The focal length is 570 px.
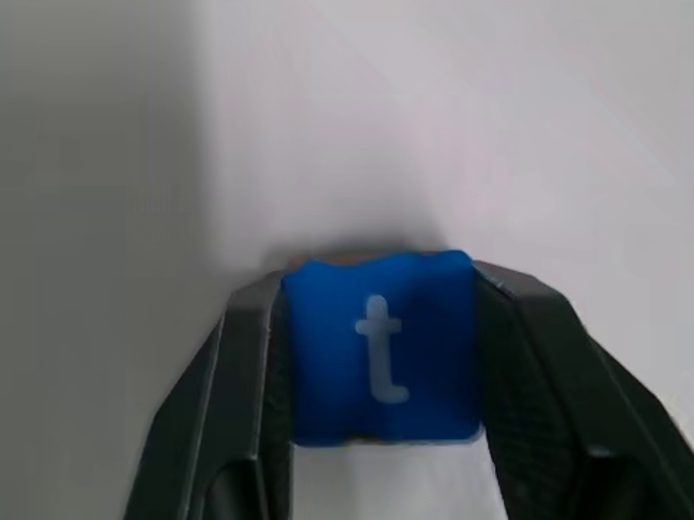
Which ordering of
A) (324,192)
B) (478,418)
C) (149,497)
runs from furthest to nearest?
(324,192) → (478,418) → (149,497)

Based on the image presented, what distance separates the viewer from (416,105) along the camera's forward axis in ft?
0.413

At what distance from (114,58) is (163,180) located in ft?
0.100

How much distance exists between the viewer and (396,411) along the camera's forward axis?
0.301ft

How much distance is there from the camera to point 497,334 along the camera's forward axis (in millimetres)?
82

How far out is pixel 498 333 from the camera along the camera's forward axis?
3.19 inches

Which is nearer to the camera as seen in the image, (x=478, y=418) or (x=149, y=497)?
(x=149, y=497)

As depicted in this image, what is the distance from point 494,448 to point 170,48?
10.4 centimetres

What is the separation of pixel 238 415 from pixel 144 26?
0.098 meters

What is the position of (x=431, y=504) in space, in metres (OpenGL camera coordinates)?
(0.016, -0.047, -0.109)

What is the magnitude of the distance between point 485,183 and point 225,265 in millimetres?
59

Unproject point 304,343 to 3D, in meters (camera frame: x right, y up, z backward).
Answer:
(-0.007, -0.014, -0.093)

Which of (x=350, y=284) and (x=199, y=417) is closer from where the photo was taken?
(x=199, y=417)

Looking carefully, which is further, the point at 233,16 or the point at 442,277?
the point at 233,16

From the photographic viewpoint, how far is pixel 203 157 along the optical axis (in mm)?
119

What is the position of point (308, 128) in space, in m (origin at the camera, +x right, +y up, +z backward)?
(-0.008, 0.029, -0.123)

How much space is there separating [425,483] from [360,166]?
65 millimetres

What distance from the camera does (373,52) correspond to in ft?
0.417

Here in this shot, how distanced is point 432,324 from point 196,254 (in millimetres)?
52

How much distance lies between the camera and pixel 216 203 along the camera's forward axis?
0.387 feet

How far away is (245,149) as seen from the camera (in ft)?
0.396

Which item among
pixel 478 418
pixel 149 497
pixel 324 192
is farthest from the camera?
pixel 324 192

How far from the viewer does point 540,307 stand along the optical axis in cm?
7.6
